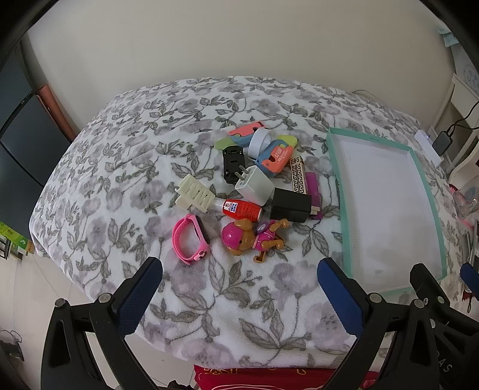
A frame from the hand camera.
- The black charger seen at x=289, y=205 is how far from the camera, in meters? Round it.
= 0.23
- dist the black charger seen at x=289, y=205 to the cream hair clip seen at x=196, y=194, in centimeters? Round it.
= 13
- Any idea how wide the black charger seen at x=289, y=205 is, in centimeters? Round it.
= 4
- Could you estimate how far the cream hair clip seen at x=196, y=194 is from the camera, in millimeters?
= 250
